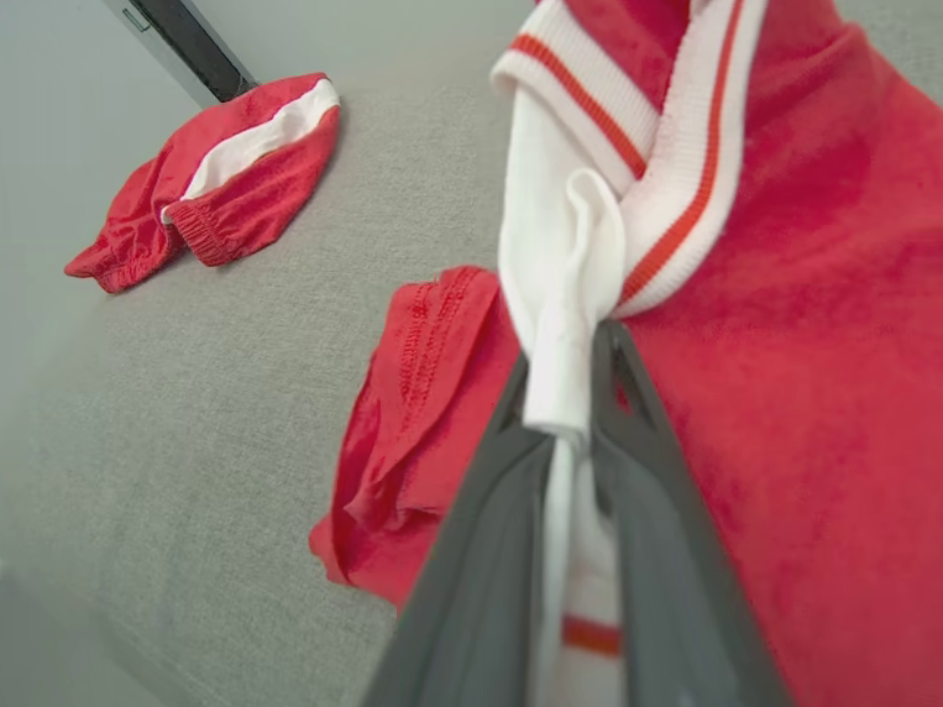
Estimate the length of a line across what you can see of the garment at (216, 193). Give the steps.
True size ~ 23.2 cm
Opposite edges: (114, 292), (331, 84)
Size in the image = sqrt((331 - 114)**2 + (292 - 84)**2) = 301 px
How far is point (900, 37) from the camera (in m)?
0.285
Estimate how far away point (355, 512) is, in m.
0.213
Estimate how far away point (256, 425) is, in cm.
30.1
